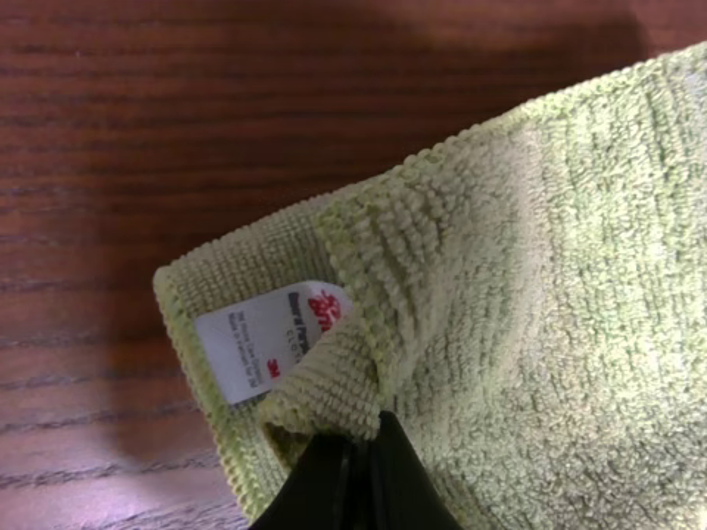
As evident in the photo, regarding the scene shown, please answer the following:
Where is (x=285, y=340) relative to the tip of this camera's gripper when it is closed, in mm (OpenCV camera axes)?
(-14, -18, 3)

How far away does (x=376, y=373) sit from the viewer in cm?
9.0

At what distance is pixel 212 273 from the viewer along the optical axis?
0.322 feet

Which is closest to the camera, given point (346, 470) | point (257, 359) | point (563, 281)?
point (346, 470)

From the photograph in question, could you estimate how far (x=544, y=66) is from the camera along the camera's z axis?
0.498ft

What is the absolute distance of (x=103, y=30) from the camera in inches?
4.54

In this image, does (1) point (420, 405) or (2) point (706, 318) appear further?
(2) point (706, 318)

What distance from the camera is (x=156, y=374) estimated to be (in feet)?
0.40

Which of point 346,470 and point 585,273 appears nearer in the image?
point 346,470

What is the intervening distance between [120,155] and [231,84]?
3.3 centimetres

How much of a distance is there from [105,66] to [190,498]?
11.1 cm

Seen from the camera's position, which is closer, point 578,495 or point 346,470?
point 346,470

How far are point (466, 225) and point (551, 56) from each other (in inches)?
3.38

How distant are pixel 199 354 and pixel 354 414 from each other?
3.6cm

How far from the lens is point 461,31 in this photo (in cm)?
14.3

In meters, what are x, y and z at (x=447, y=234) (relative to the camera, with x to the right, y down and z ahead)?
(0.020, -0.006, 0.100)

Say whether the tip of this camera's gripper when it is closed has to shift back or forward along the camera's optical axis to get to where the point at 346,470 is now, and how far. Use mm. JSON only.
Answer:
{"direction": "back", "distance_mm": 25}

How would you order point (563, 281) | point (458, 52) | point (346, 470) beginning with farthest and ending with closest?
point (458, 52) > point (563, 281) > point (346, 470)

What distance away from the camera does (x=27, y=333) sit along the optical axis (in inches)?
4.42

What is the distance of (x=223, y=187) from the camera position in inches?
4.89

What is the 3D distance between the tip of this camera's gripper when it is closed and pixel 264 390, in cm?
2.0

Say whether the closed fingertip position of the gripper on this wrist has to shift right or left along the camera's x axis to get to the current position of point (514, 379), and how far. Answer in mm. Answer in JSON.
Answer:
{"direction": "right", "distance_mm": 39}

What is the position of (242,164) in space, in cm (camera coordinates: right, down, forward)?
(-2.9, -2.6, 12.5)

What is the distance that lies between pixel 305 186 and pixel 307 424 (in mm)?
70

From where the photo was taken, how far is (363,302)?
3.65 inches

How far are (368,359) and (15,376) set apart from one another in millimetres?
86

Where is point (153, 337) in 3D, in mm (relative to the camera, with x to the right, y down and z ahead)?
(-50, 18, 120)
